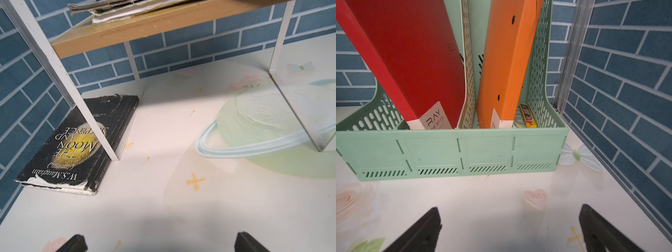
[INFO] the black book at <69, 146> lateral position vs fingertips: left by 16.5 centimeters
[INFO] the black book at <69, 146> depth along approach from the gripper tips: 19.4 centimeters
